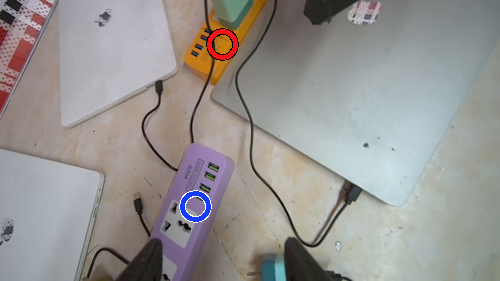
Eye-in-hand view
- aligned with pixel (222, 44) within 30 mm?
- No.
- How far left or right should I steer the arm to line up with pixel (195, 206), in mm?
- 25 mm to the left.
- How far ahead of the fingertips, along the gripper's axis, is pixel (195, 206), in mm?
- Approx. 91 mm.
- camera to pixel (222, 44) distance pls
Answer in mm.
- Approx. 241 mm.
